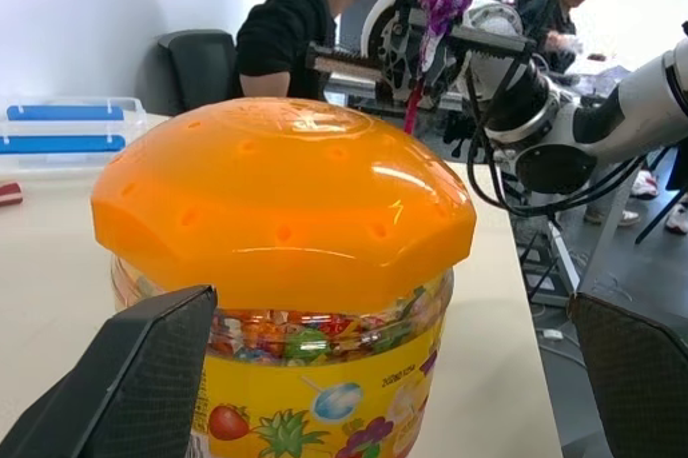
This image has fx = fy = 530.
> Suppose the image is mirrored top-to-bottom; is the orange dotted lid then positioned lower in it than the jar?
yes
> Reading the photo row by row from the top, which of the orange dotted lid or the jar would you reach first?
the orange dotted lid
